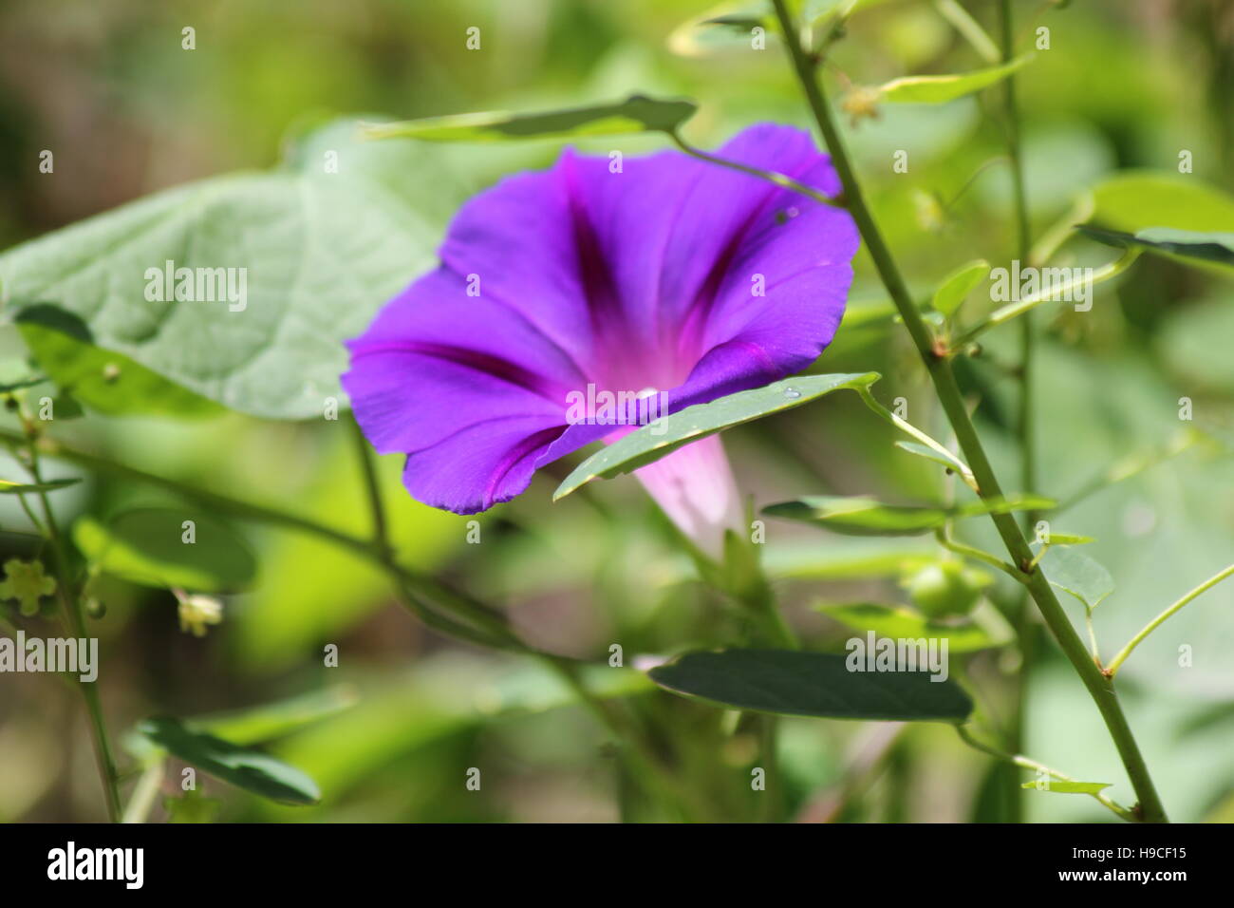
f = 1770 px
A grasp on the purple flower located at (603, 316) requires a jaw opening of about 6.1 cm.
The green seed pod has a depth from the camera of 19.4 cm.
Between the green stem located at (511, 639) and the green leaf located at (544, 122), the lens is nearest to the green leaf.
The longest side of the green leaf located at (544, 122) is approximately 3.2 cm.
